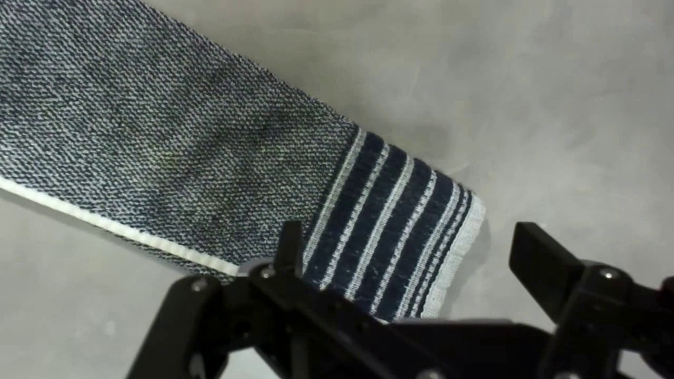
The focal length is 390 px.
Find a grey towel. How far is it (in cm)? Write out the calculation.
Pixel: (162, 141)
Opposite edges: (176, 262), (260, 67)
Apparent size = sqrt((260 - 176)^2 + (262 - 67)^2) = 212 px
Actual size ≈ 14.0 cm
Depth = focal length * actual size / apparent size = 390 * 14.0 / 212 = 25.8 cm
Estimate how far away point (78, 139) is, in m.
0.243
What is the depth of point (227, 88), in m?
0.253
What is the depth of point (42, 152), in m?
0.241
